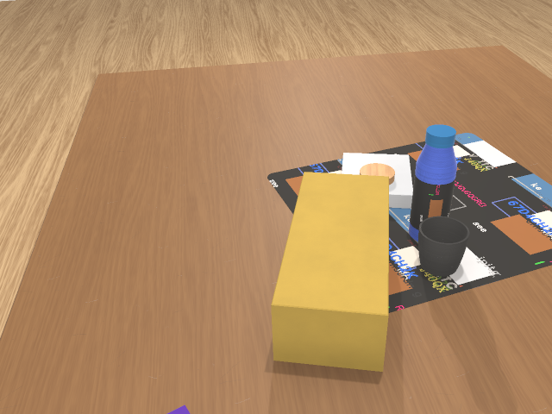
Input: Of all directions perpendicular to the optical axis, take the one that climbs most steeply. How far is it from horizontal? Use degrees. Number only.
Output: 57
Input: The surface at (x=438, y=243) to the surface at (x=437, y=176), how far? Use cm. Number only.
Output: 7.4
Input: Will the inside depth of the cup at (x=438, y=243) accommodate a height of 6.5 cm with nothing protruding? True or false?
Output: false
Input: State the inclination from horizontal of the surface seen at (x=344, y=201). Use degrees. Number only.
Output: 0
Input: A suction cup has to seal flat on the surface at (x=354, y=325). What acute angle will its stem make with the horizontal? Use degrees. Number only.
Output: 0
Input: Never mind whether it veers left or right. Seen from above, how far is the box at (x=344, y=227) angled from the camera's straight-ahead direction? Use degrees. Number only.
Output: 10
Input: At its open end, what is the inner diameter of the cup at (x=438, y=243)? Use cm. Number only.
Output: 4.6
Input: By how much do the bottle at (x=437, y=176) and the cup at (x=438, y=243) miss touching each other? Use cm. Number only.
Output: 1.2
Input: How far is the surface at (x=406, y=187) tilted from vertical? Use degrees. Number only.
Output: 90
